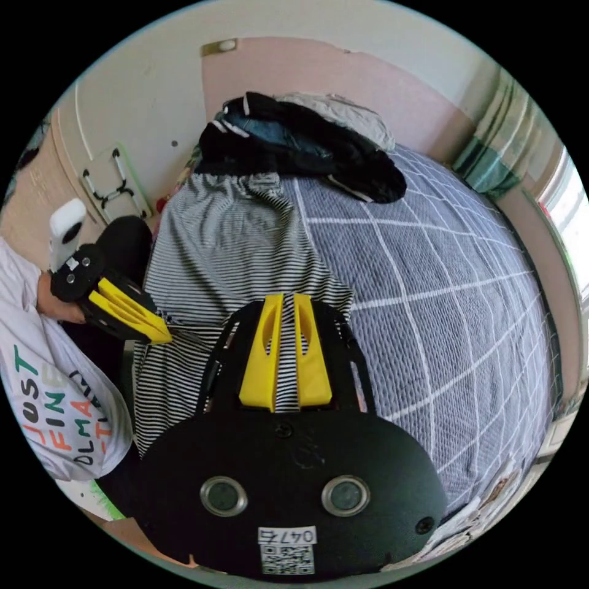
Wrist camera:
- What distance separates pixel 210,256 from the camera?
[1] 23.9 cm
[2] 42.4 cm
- 1
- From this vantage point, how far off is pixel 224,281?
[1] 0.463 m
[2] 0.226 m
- 2
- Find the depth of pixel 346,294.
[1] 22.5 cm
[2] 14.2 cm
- 1
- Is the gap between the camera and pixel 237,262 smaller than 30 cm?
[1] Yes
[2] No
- 1
